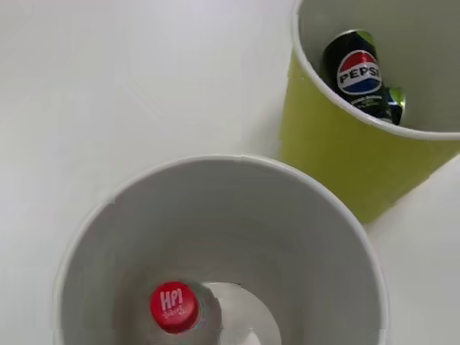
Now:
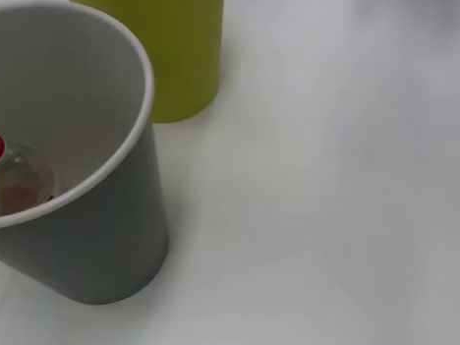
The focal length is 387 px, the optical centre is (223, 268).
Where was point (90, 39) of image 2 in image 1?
[319, 220]
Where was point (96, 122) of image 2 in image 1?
[268, 255]
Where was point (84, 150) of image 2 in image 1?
[238, 263]
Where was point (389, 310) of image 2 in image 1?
out of view
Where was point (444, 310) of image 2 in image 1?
out of view
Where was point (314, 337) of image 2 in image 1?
out of view
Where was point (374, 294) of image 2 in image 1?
out of view
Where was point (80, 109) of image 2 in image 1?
[259, 241]
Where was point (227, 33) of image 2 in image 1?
hidden
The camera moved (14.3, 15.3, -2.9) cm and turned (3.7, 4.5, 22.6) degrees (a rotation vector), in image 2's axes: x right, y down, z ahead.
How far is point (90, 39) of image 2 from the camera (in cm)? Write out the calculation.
Match in image 1: (319, 220)
Lens distortion: small
Corrected for the turn = (319, 220) rotated by (-3.7, -4.5, -22.6) degrees = (267, 219)
Disparity in y = 219 - 39 = 180 px
Pixels from centre = 219 - 268 = -49 px
Depth = (focal length * move down - pixels from centre * move ahead) / disparity = (387 * 15.3 - (-49) * (-2.9)) / 180 = (5921.1 - 142.1) / 180 = 5779 / 180 = 32.1 cm
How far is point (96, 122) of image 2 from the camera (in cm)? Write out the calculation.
Match in image 1: (268, 255)
Lens distortion: small
Corrected for the turn = (268, 255) rotated by (-3.7, -4.5, -22.6) degrees = (235, 269)
Disparity in y = 269 - 122 = 147 px
Pixels from centre = 269 - 268 = 1 px
Depth = (focal length * move down - pixels from centre * move ahead) / disparity = (387 * 15.3 - 1 * (-2.9)) / 147 = (5921.1 - (-2.9)) / 147 = 5924 / 147 = 40.3 cm
